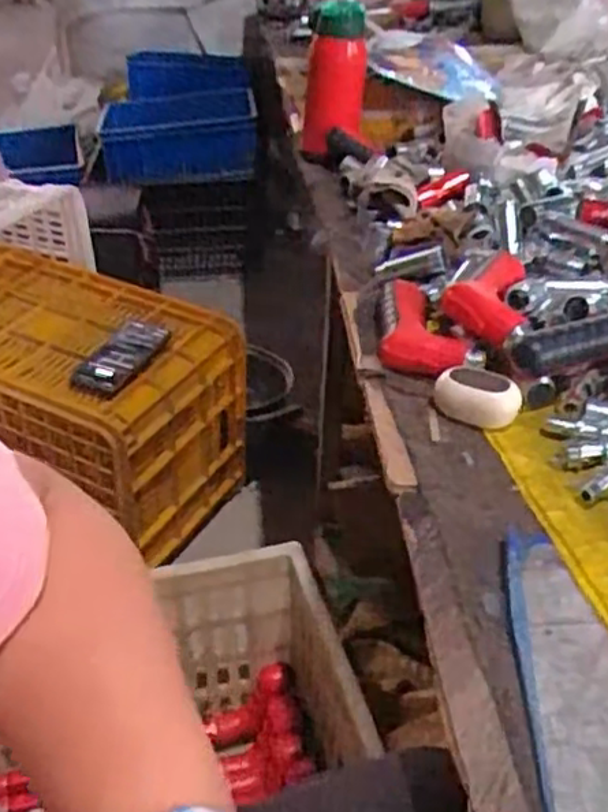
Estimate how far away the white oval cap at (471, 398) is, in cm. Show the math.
Edges: (434, 383), (520, 410)
Actual size ≈ 7.0 cm
Apparent size = sqrt((520 - 434)^2 + (410 - 383)^2) = 90 px
Focal length ≈ 800 px
Depth = focal length * actual size / apparent size = 800 * 7.0 / 90 = 62.2 cm
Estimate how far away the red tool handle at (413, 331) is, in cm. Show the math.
Edges: (415, 283), (415, 375)
Actual size ≈ 8.2 cm
Apparent size = 375 - 283 = 92 px
Depth = focal length * actual size / apparent size = 800 * 8.2 / 92 = 71.3 cm
